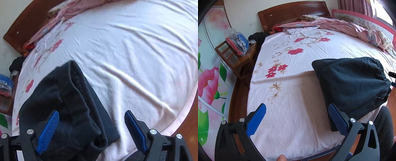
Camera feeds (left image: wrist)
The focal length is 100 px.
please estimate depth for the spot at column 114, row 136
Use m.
0.149 metres
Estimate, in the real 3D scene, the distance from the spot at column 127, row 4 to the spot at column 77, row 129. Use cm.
53.3 centimetres
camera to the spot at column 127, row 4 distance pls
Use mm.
374 millimetres
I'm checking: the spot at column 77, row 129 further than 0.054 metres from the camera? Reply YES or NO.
YES
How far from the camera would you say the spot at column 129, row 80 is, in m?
0.201 metres
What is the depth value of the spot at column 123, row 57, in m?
0.237 metres
